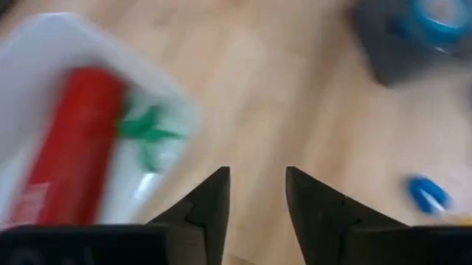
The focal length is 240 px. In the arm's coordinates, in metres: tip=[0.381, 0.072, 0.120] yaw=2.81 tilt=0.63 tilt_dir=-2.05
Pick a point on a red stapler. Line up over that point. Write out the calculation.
Red stapler: pixel (74, 150)
Where the gripper would land: (235, 191)
Gap right in the image ≈ -0.122 m
Gap up in the image ≈ 0.026 m
Image right, in the arm's axes = (cos(yaw), sin(yaw)) = (cos(2.81), sin(2.81)) = (-0.946, 0.326)
Image up, in the arm's axes = (-sin(yaw), cos(yaw)) = (-0.326, -0.946)
Move = gap right × image right + gap up × image up = -0.122 × (-0.946, 0.326) + 0.026 × (-0.326, -0.946) = (0.107, -0.064) m
Goal = tip + move = (0.381, 0.072) + (0.107, -0.064) = (0.488, 0.008) m
Length of the move = √(0.107² + (-0.064)²) = 0.125 m
Lined up to begin with (within 0.02 m)? 0.125 ≥ 0.02, so no
